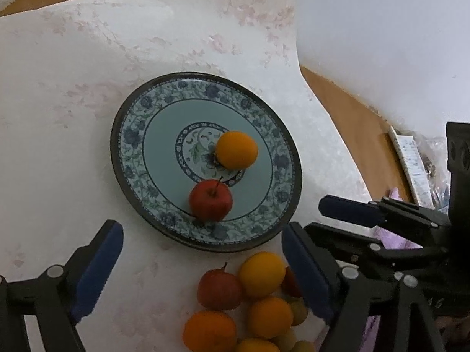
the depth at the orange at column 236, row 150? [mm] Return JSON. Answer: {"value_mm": 193}
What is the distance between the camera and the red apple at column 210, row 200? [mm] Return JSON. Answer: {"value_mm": 161}
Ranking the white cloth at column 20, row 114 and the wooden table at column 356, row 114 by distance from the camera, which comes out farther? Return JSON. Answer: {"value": "wooden table"}
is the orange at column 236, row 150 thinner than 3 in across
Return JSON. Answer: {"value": true}
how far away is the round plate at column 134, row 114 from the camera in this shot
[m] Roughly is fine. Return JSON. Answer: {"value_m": 0.20}
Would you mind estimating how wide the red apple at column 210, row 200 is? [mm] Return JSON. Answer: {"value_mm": 31}
